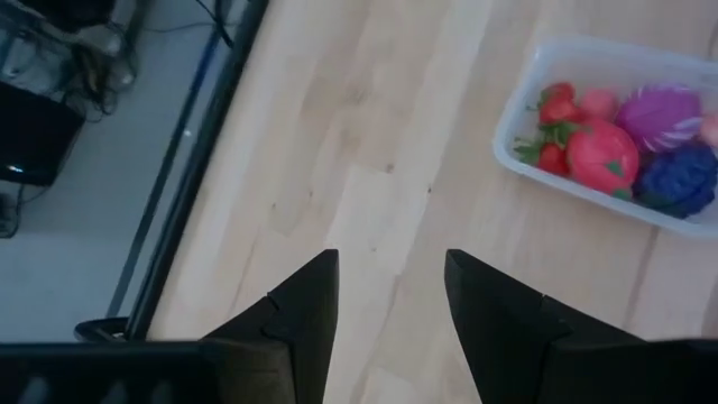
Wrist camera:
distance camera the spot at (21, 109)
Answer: around 1.85 m
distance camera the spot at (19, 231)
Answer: around 2.09 m
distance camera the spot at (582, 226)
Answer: around 0.32 m
